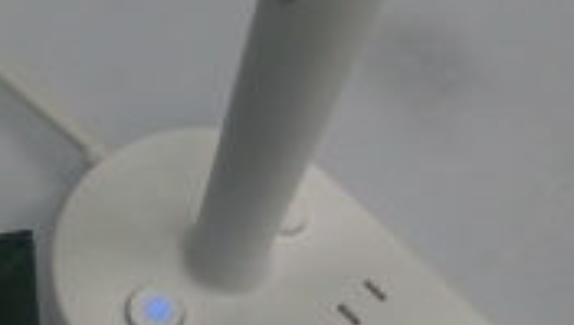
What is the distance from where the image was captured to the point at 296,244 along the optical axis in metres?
0.216

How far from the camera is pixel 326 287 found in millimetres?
210

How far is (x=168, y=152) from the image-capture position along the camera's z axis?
22.6 cm

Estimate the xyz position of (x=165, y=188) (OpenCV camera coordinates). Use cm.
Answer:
(-3.7, 0.8, 21.7)

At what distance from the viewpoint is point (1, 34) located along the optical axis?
0.911ft

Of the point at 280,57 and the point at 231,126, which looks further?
the point at 231,126

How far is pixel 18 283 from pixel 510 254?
0.223m

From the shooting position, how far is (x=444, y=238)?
0.272 meters

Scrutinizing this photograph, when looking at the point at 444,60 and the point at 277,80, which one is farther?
the point at 444,60

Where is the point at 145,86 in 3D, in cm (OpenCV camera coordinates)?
(-5.5, -2.9, 28.0)

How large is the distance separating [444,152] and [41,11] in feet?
0.572

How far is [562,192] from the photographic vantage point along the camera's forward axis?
301mm

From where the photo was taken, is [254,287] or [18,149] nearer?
[254,287]

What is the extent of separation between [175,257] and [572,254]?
0.539 feet

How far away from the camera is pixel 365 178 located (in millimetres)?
279

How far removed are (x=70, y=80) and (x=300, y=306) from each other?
0.133 metres

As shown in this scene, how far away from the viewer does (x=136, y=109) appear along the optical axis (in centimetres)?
27.2

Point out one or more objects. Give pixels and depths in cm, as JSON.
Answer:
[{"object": "stem", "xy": [293, 77], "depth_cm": 13.7}, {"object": "small round button", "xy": [152, 313], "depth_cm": 18.9}]
